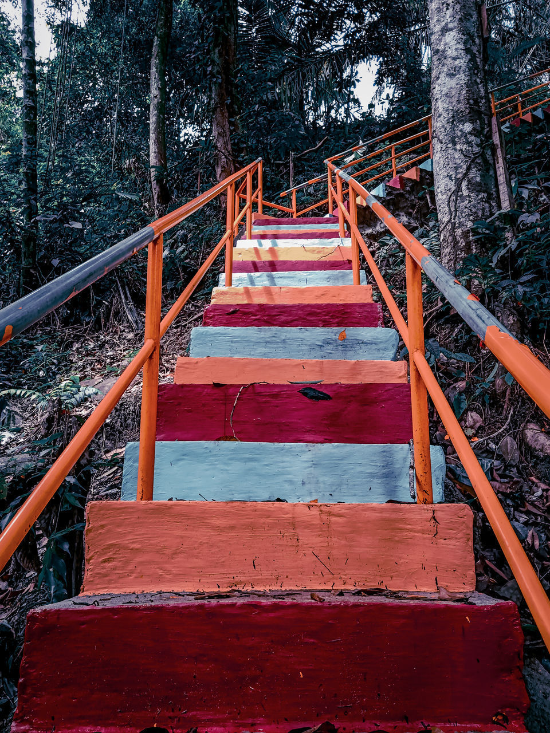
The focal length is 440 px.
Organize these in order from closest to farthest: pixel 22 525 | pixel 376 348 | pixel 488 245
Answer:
pixel 22 525 → pixel 376 348 → pixel 488 245

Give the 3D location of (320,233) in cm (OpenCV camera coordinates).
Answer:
(47, -139, 459)

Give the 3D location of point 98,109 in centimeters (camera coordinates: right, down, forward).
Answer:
(-453, -662, 1133)

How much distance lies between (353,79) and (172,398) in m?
11.6

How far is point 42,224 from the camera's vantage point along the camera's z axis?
20.8 ft

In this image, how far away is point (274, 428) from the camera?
173 centimetres

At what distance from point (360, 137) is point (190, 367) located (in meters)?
9.43

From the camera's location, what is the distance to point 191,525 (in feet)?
3.85

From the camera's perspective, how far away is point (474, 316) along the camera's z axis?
88 centimetres

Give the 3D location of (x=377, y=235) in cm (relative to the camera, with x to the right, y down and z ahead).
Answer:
(145, -184, 621)

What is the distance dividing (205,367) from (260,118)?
27.2 feet

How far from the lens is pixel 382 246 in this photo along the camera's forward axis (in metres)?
5.91

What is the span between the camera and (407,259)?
152 centimetres

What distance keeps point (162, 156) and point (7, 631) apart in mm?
7957

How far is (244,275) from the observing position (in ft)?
12.1

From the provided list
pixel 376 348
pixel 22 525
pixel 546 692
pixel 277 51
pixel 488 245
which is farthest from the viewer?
pixel 277 51

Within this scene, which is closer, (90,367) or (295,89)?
(90,367)

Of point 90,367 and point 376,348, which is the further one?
point 90,367

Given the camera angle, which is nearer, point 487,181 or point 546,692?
point 546,692

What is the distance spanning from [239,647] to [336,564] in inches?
12.6

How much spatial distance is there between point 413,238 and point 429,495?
832mm

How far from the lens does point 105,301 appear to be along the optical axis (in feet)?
20.1

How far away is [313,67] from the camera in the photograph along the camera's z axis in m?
9.98
